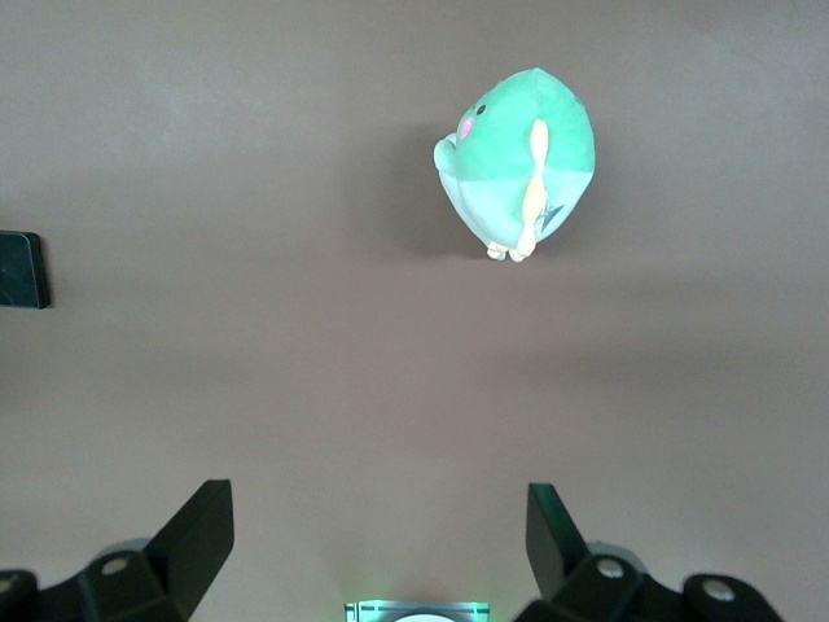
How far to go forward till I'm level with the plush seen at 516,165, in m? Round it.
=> around 0.20 metres
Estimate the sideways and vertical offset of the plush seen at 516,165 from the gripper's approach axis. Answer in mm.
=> 80 millimetres to the right, then 139 millimetres up
